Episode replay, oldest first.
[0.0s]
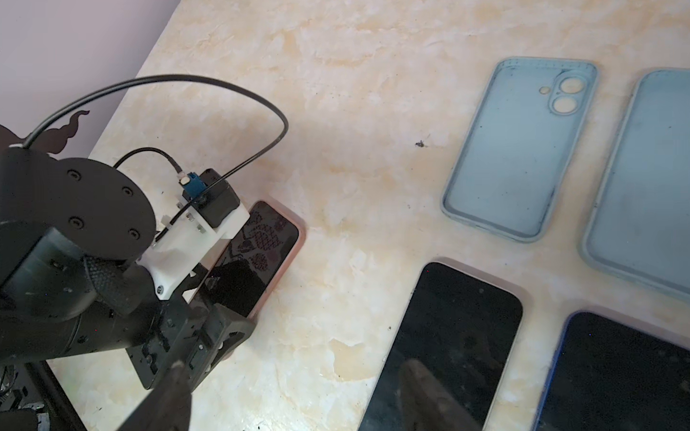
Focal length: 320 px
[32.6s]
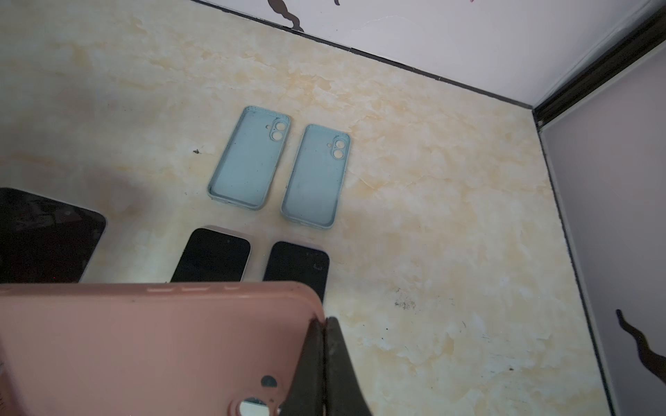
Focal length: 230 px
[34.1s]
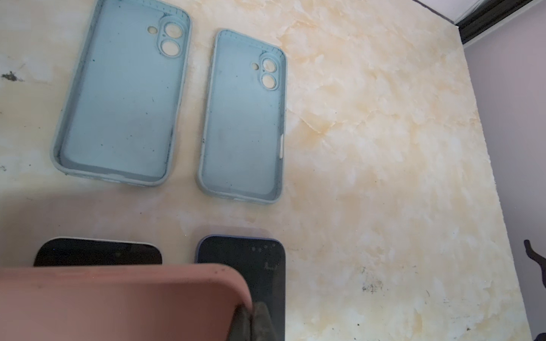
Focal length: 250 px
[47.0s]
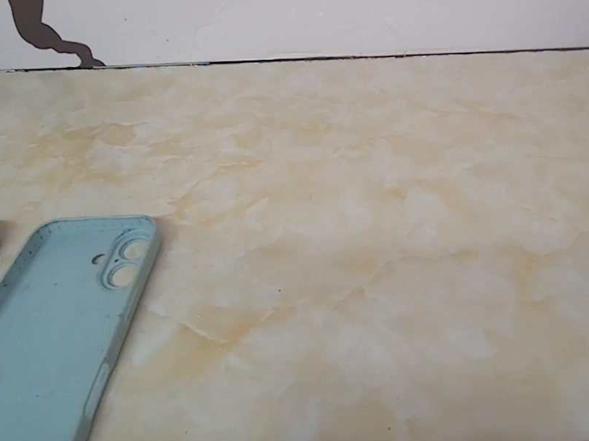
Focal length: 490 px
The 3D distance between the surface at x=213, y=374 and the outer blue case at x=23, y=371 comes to 3.4 inches.
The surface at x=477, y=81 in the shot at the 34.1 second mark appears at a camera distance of 20.6 inches.
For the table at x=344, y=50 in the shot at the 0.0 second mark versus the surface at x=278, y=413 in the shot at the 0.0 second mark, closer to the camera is the surface at x=278, y=413 in the shot at the 0.0 second mark.
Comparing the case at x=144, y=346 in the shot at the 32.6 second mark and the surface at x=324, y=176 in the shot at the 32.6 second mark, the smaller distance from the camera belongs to the case at x=144, y=346 in the shot at the 32.6 second mark.
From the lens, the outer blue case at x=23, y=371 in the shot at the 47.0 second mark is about 9.1 inches away.
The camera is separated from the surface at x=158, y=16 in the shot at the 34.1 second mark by 8.4 inches.
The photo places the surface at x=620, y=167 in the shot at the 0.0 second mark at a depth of 10.4 inches.
